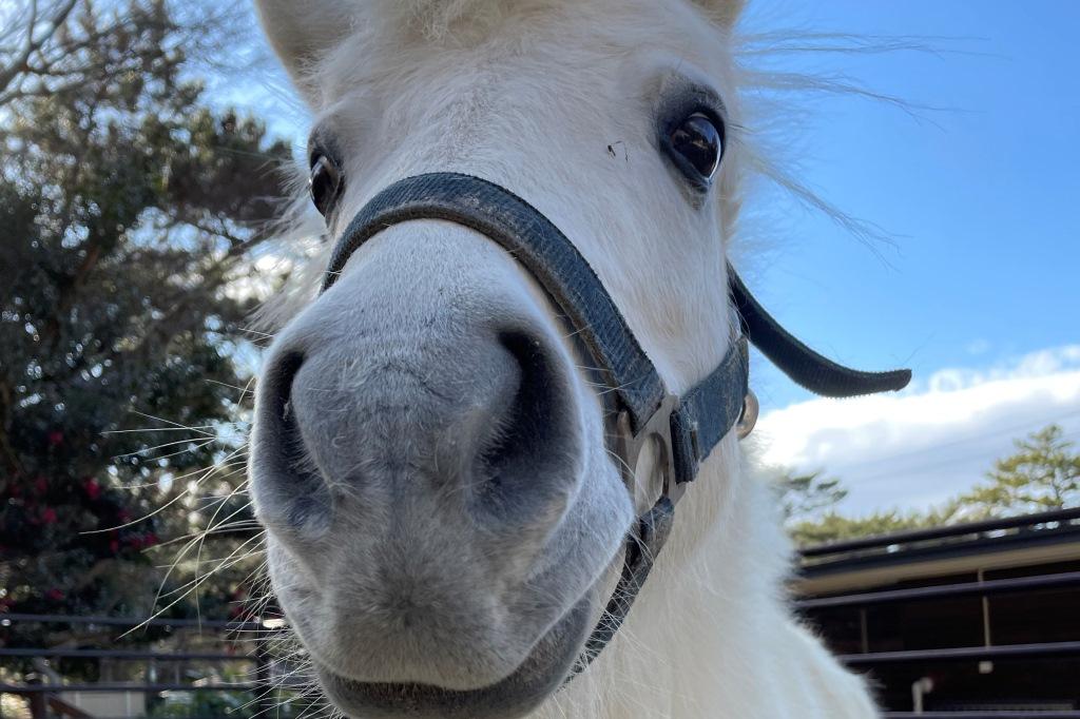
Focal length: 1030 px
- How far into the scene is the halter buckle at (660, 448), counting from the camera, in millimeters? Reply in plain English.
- In this image, the depth of the halter buckle at (660, 448) is roughly 480 mm.
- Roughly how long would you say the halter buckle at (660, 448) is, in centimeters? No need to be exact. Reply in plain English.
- Judging from the image, the halter buckle at (660, 448) is about 5 cm long.
